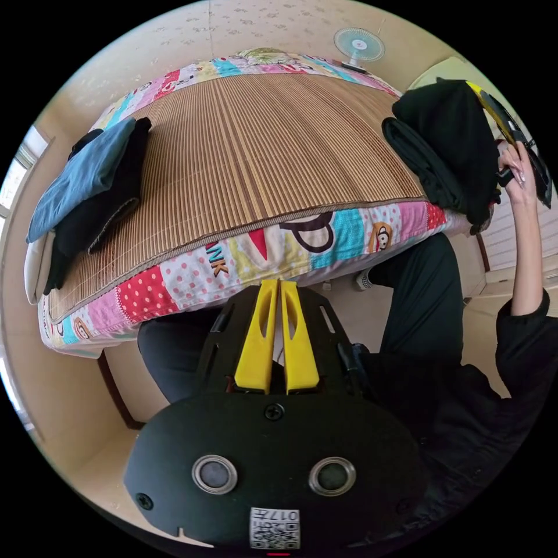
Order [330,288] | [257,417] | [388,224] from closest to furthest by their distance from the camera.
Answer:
1. [257,417]
2. [388,224]
3. [330,288]

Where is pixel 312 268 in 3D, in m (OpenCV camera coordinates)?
(0.050, -0.025, 0.265)

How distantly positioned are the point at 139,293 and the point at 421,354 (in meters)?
0.535

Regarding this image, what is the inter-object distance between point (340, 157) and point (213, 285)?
1.155ft

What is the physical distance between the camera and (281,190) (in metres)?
0.234

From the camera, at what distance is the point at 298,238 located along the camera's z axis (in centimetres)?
23.5

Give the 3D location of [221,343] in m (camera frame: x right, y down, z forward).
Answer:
(-0.029, 0.029, 0.073)

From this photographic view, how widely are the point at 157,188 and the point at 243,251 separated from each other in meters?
0.216

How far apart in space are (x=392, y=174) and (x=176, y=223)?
446 mm

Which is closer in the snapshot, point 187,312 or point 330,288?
point 187,312

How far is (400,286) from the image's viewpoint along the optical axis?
0.370 m

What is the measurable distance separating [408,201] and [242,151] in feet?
1.177

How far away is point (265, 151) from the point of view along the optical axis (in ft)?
0.808

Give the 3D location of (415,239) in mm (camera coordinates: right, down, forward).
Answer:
(317, -106, 301)

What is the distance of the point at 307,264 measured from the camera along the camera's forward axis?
0.257 m

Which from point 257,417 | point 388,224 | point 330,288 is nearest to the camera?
point 257,417

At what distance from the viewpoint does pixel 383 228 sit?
0.871 feet

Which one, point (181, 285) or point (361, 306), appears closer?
point (181, 285)

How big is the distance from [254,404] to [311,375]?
27 millimetres

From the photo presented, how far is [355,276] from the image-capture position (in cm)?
84.8

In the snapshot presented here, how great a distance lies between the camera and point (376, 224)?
26.0 centimetres

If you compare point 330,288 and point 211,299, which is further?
point 330,288

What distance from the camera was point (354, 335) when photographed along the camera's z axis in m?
0.853
